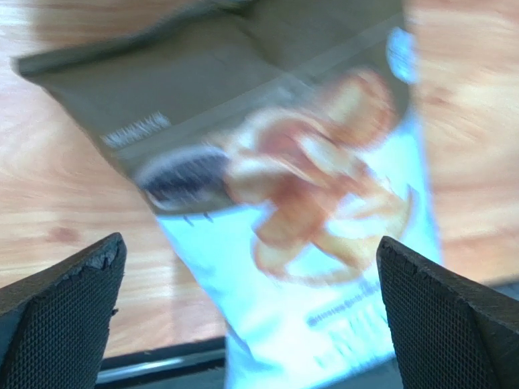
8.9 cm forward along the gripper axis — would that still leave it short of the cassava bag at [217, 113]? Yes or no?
No.
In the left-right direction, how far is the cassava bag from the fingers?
Left 1.5 cm.
